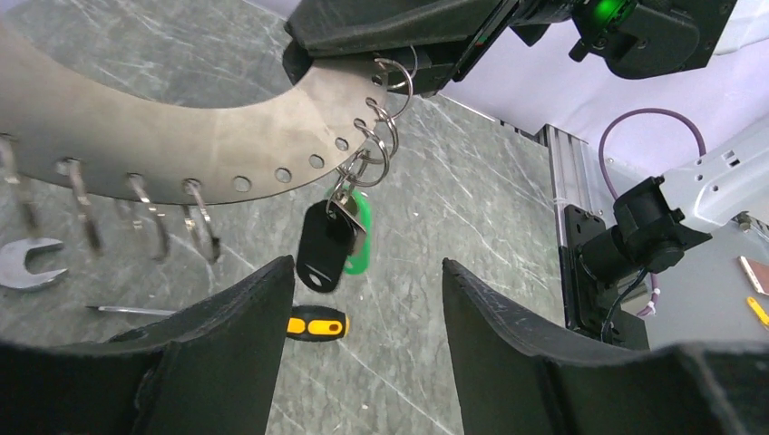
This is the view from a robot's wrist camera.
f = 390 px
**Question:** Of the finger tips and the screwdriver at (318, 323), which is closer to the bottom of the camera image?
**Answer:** The screwdriver at (318, 323)

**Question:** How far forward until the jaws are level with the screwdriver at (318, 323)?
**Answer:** Approx. 0.058 meters

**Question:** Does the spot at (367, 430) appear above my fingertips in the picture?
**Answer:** No

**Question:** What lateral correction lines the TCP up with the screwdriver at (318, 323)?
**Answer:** 0.049 meters to the left

